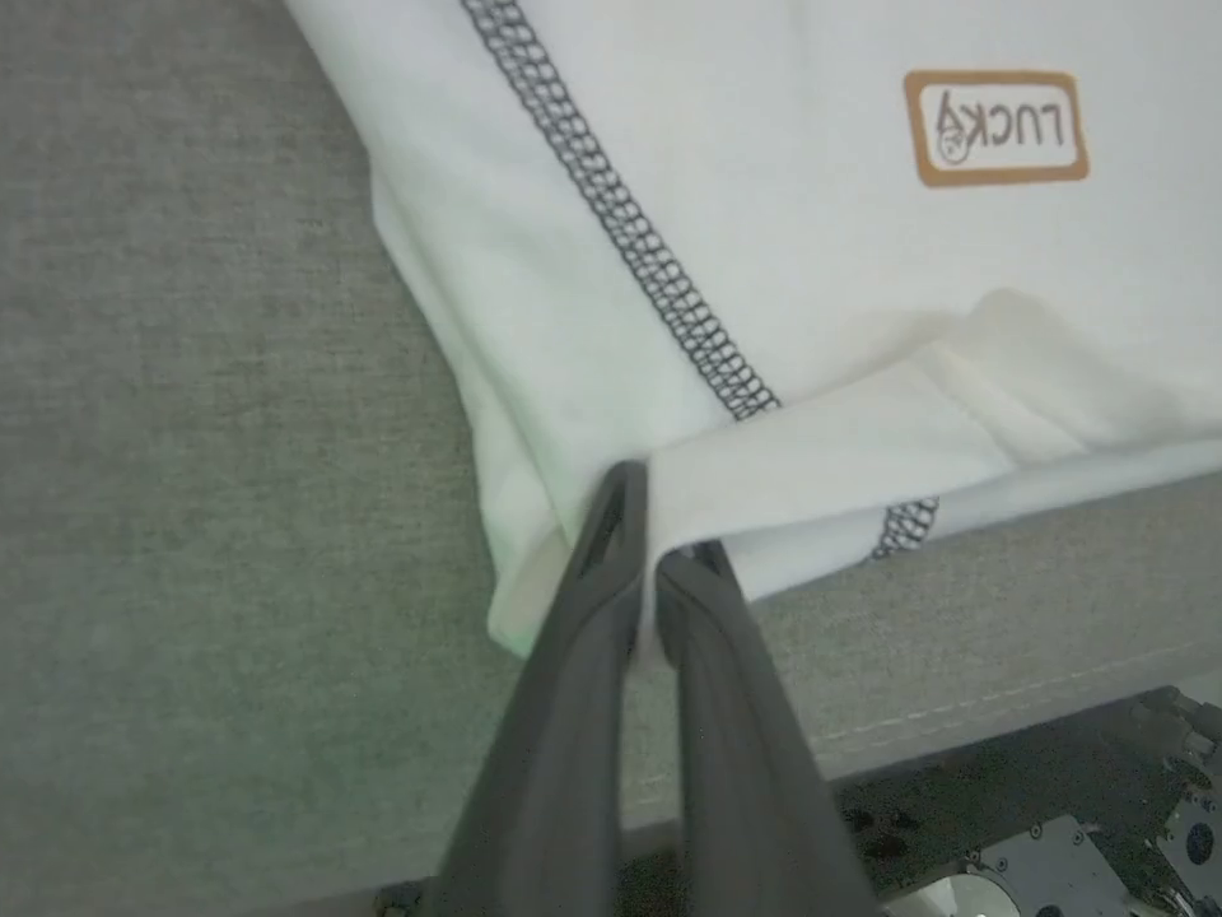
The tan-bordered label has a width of 2.4 centimetres.
